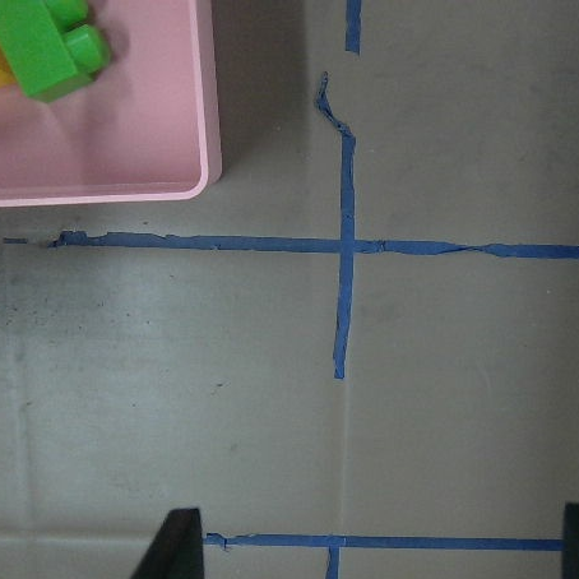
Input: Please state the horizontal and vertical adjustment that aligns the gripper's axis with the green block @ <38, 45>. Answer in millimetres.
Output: Move 201 millimetres left and 199 millimetres up.
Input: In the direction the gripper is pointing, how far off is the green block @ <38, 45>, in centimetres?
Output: Estimated 23.8 centimetres.
